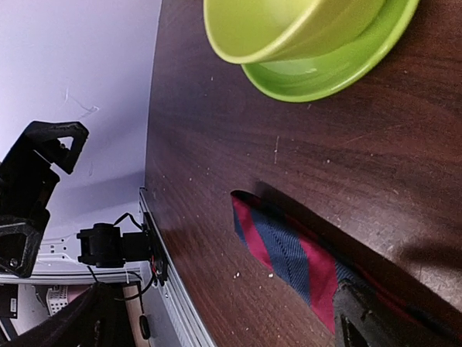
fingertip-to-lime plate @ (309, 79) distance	10.9 cm
